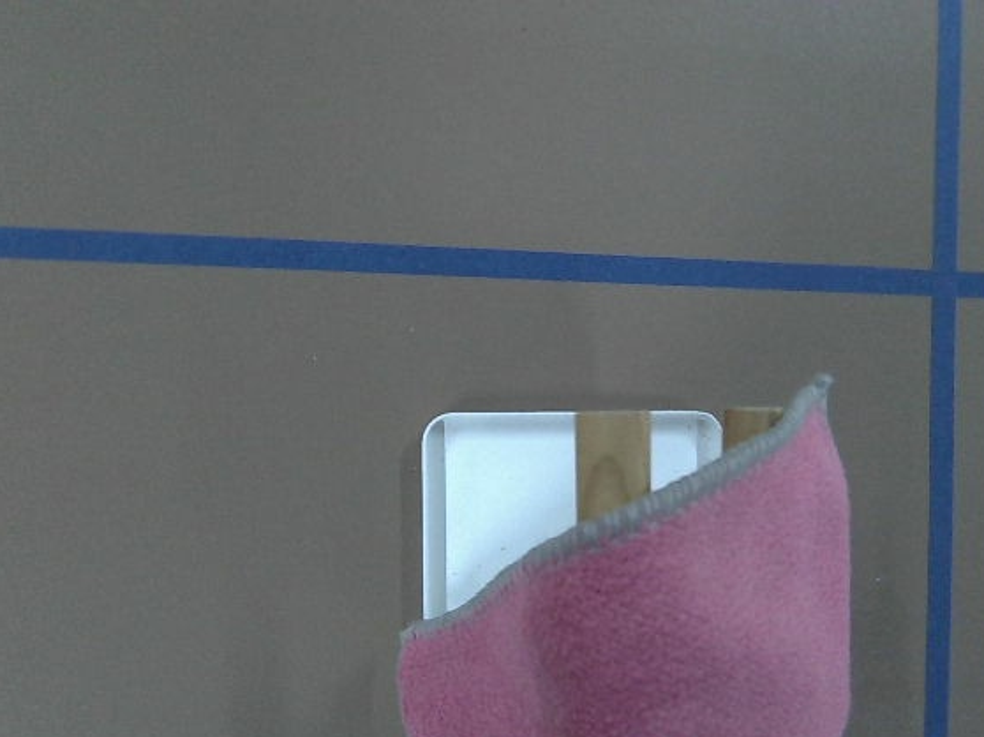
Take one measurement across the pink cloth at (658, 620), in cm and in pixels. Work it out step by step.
True size ≈ 10.3 cm
Edges: (405, 635), (847, 610)
Size in the image = √((847 - 405)² + (635 - 610)²) = 443 px
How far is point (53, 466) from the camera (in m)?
0.264
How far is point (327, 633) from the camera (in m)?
0.279
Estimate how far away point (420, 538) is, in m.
0.283
